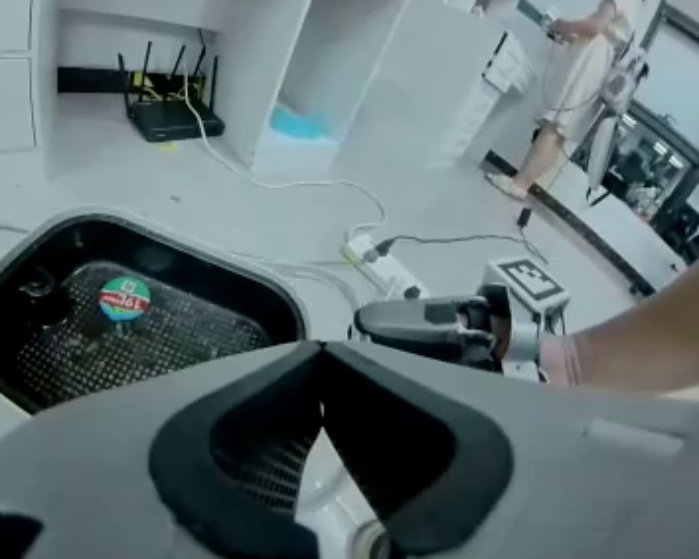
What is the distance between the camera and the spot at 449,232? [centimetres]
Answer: roughly 103.3 centimetres
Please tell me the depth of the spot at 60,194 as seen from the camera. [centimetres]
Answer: roughly 41.9 centimetres
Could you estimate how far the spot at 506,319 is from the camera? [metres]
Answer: roughly 0.237 metres
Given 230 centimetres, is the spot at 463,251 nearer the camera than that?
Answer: yes
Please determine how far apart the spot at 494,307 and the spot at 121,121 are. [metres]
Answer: roughly 0.976 metres
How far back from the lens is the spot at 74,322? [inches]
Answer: roughly 8.9 inches
